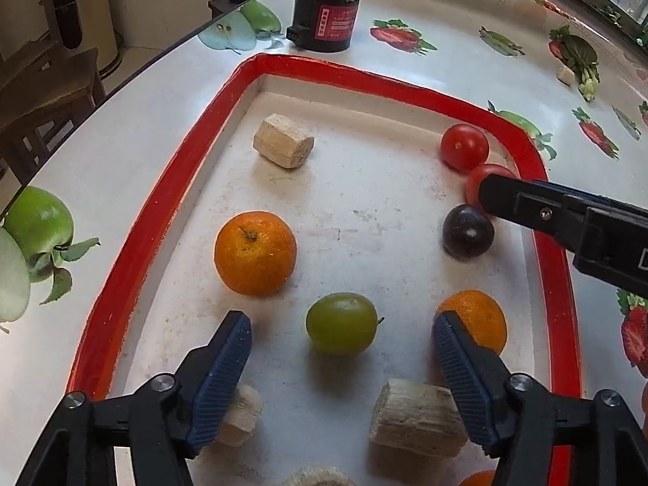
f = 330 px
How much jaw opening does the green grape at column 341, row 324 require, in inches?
1.1in.
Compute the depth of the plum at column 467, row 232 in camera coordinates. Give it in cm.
15.5cm.
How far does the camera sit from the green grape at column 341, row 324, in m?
0.119m.
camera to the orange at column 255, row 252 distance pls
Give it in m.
0.122m.
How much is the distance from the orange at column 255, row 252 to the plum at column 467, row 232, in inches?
4.0in.
